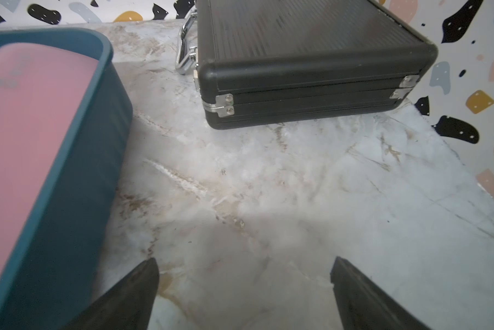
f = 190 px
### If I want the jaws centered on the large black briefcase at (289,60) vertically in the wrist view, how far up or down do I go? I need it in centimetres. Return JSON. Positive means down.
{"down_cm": -9.1}

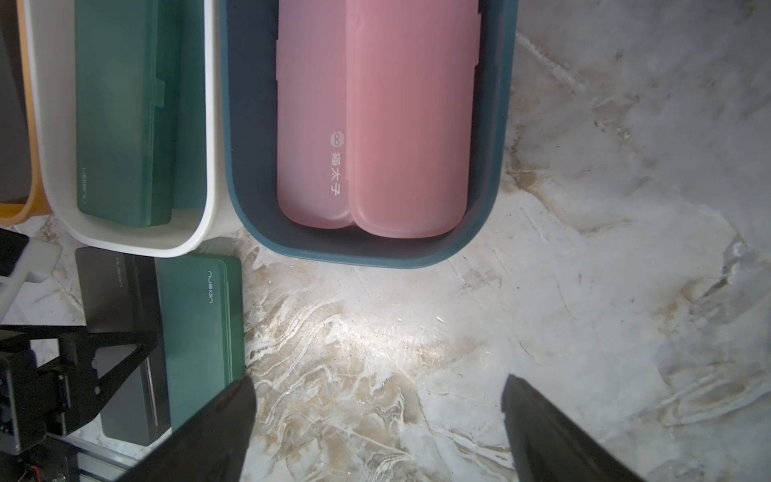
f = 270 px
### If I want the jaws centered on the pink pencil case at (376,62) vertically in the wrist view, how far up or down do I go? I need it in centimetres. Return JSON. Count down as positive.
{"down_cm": -10.3}

